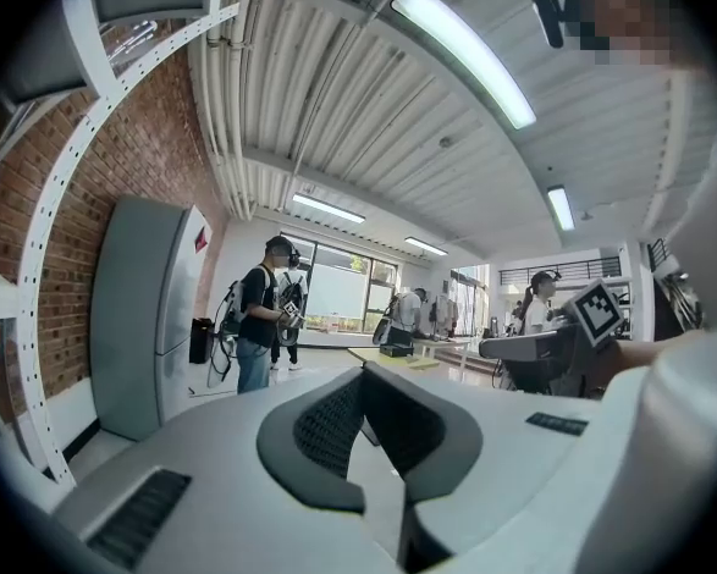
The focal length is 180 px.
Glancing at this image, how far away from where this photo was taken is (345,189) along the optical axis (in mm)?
2395

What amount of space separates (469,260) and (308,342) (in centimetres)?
447.3

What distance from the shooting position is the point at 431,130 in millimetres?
1372

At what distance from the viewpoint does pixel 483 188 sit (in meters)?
2.01

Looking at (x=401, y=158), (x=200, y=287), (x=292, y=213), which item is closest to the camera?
(x=401, y=158)

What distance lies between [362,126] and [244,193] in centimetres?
189.9

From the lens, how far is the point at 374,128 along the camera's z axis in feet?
4.87

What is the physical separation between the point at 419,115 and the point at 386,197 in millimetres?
1443

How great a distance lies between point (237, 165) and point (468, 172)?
9.021 ft

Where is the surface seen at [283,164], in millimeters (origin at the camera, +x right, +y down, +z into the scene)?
(-967, -1566, 1990)

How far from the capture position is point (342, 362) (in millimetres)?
3442

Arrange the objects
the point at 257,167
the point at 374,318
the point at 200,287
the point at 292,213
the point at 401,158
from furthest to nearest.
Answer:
the point at 374,318 → the point at 292,213 → the point at 200,287 → the point at 257,167 → the point at 401,158

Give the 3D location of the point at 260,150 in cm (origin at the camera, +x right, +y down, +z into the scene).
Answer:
(-125.6, -171.5, 183.7)

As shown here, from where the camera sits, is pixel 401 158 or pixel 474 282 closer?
pixel 401 158

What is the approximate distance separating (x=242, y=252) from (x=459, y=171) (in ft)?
13.17

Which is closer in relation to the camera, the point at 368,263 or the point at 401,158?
the point at 401,158

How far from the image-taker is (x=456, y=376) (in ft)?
9.97

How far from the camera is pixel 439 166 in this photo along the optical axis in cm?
183.9

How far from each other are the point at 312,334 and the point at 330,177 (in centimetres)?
326.9

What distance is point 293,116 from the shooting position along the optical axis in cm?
138.2

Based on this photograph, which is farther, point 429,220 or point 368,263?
point 368,263

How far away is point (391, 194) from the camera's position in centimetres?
259.9

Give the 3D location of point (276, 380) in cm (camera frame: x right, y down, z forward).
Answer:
(-104.8, 121.1, 214.4)
